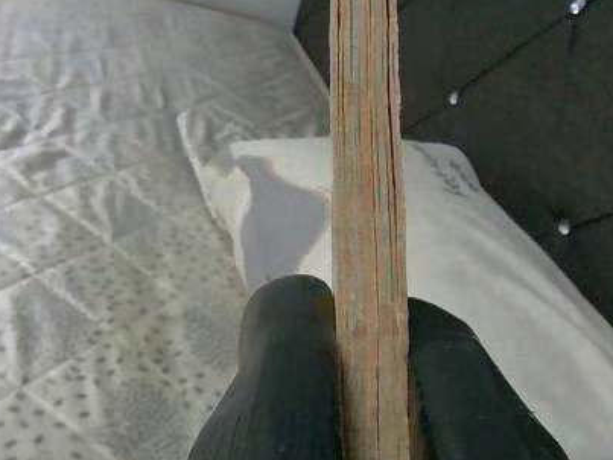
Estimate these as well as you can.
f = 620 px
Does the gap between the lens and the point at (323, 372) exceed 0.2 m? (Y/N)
N.
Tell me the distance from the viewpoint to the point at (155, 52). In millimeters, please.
That's 1113 mm.
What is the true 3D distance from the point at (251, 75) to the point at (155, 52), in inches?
It comes to 7.0 in.
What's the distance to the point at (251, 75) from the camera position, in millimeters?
The point at (251, 75) sits about 1180 mm away.
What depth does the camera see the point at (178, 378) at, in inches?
It's about 22.0 in away.
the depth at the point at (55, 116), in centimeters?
Maybe 83.7 cm.
